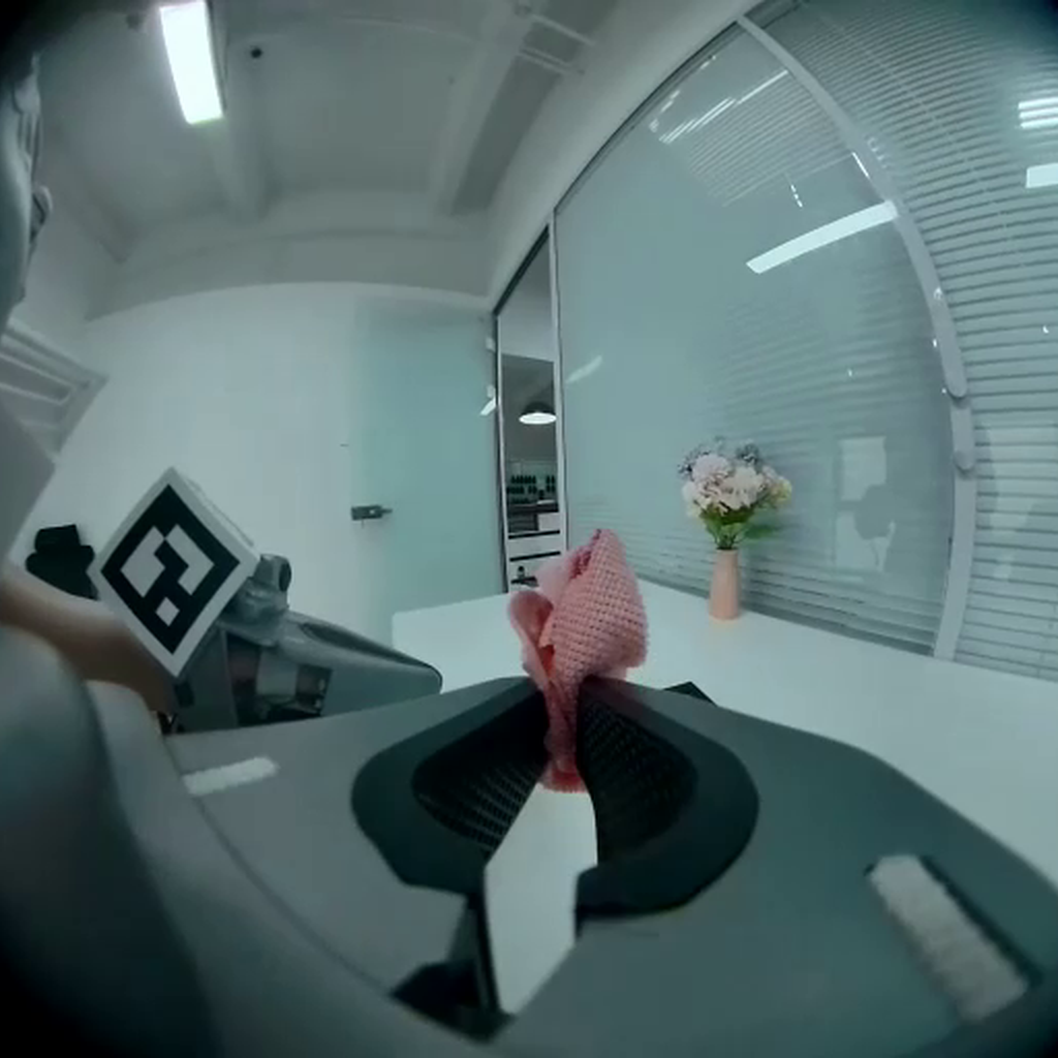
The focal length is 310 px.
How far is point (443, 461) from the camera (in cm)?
187.0
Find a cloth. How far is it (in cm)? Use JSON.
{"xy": [575, 627], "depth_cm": 10.5}
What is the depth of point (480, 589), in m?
1.988
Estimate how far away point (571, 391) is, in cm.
111.5
